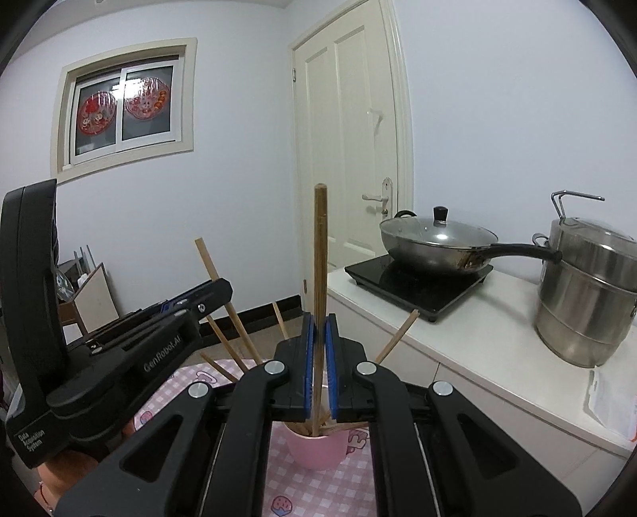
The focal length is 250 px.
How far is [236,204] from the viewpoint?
1.513 metres

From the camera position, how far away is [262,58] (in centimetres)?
126.8

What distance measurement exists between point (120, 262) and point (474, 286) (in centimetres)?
176.1

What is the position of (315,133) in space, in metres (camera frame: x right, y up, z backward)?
(-0.011, 0.748, -1.328)

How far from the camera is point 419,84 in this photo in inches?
27.30

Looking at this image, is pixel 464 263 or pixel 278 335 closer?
pixel 464 263

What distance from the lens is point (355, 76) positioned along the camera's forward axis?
938mm

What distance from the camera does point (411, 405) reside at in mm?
64

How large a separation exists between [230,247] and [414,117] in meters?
1.317

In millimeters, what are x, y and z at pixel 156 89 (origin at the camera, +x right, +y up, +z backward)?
(-1053, 1122, -1063)

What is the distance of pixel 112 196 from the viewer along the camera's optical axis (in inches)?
41.93

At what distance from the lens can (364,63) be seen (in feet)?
2.830

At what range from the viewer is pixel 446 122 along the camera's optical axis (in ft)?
2.189

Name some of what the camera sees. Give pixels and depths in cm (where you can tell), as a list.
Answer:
- tall steel pot (589, 294)
- darker chopstick (319, 247)
- lidded wok (434, 243)
- white counter (498, 342): 35.0 cm
- pink cup (317, 451): 21.3 cm
- black cooktop (418, 284): 51.8 cm

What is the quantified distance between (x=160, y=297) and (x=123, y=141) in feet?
3.510

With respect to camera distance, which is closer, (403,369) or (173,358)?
(173,358)

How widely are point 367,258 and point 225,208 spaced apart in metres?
0.937

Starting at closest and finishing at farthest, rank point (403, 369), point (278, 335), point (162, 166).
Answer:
point (403, 369)
point (162, 166)
point (278, 335)
